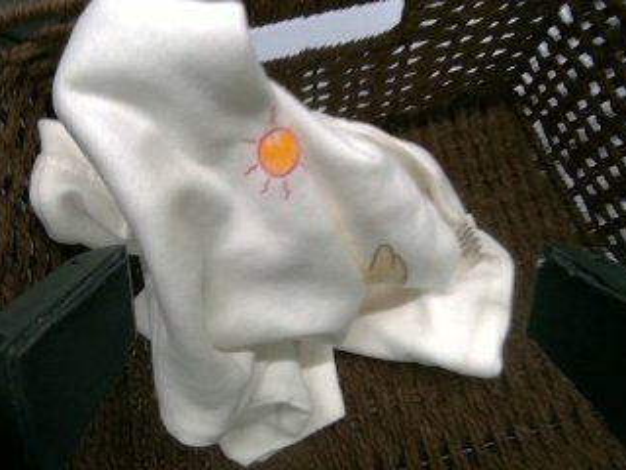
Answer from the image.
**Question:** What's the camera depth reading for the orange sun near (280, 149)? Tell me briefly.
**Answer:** The distance between the lens and the orange sun near (280, 149) is 13.7cm.

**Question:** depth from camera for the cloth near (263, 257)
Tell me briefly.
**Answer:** The z-distance from the camera to the cloth near (263, 257) is 14.7cm.

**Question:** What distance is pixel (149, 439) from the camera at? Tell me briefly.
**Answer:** Looking through the camera, pixel (149, 439) is about 20.0cm away.

